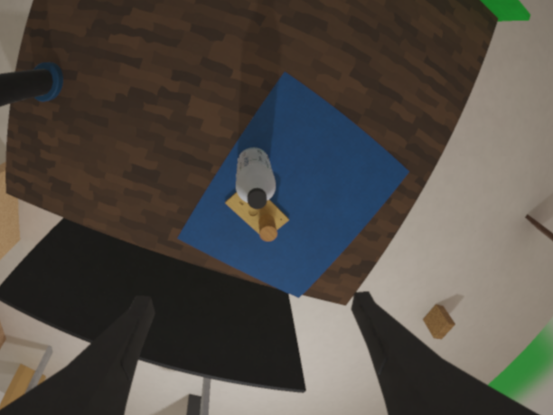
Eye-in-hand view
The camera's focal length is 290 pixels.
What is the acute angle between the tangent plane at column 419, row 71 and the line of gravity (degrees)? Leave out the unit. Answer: 90
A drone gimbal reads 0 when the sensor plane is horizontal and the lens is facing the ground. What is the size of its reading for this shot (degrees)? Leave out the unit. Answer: 26
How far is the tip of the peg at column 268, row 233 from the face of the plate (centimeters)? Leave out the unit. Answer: 6
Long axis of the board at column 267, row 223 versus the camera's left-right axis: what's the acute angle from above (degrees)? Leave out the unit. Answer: 49
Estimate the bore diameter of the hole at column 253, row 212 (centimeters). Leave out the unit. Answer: 2
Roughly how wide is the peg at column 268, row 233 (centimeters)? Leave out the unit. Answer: 4
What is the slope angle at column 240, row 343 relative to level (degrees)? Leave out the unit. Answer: 90
